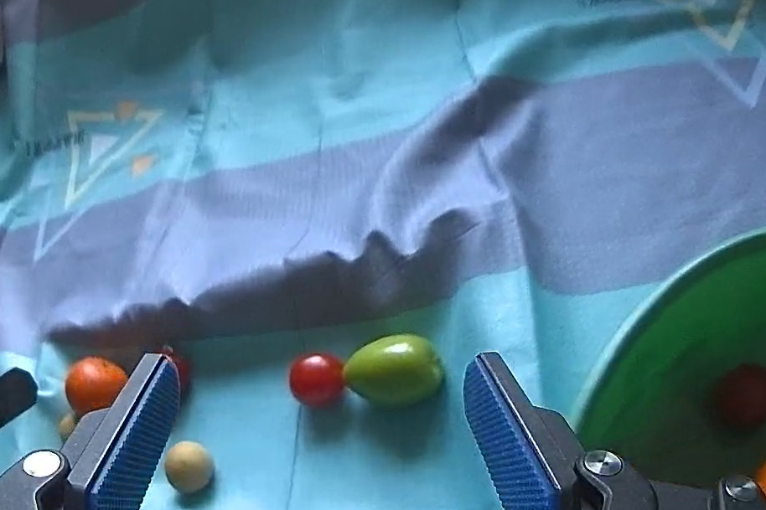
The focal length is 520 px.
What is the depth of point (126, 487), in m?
0.081
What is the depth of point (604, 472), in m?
0.070
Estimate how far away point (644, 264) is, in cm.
22.3
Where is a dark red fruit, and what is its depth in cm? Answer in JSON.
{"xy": [744, 395], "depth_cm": 14.9}
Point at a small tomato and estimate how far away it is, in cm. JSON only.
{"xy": [317, 378], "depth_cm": 23.8}
